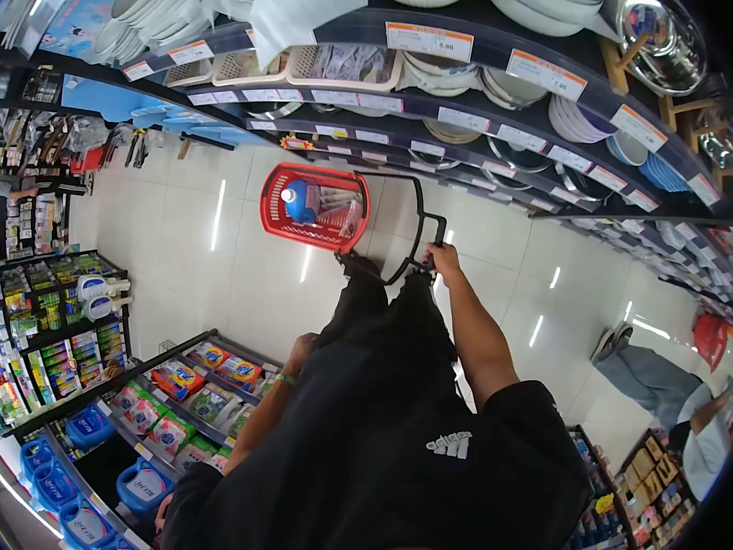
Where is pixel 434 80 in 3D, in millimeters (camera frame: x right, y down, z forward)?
(109, -286, 336)

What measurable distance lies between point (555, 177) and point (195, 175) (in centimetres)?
202.8

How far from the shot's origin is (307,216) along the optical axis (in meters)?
1.30

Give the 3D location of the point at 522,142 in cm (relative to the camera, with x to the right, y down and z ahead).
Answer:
(29.7, -24.1, 42.4)

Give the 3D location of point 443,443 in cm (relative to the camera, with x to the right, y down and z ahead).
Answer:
(7.4, 15.3, 21.8)

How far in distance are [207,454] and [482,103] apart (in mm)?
1464

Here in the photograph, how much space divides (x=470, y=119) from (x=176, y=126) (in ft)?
4.08

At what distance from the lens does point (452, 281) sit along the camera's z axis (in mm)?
590

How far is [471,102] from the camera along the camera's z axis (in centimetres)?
39.3

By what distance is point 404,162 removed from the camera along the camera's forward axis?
100.7cm

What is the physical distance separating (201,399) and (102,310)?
1541 mm

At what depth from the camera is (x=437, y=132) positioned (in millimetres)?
600

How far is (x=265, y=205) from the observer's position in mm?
1149

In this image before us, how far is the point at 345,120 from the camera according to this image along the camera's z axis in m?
0.70

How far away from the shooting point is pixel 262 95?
48.0cm

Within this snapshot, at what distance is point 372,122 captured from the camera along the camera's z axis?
0.67 meters

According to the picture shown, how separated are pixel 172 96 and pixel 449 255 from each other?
0.84m

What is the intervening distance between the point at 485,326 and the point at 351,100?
0.48 m
